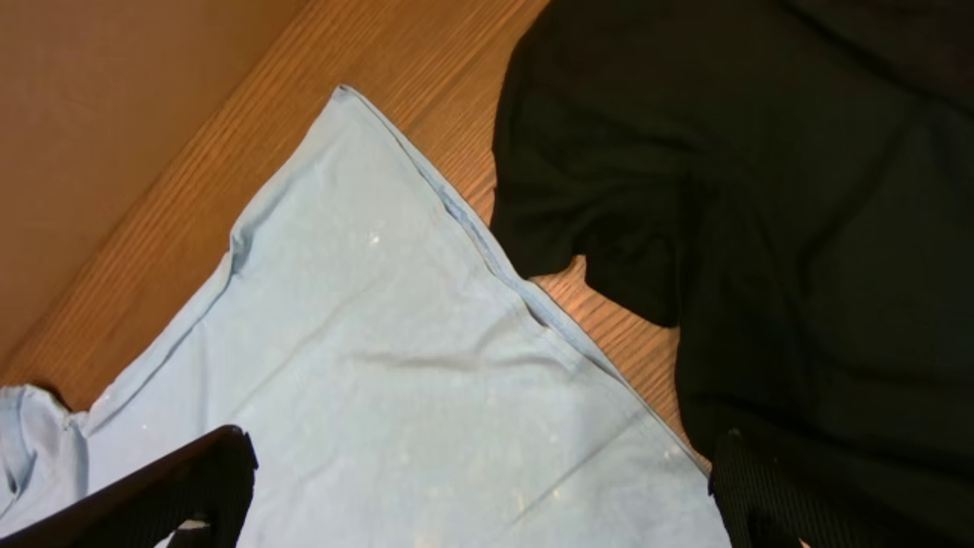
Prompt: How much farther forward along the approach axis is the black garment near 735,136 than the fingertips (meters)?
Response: 0.291

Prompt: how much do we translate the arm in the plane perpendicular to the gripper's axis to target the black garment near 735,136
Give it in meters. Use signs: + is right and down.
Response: [0.180, -0.013]

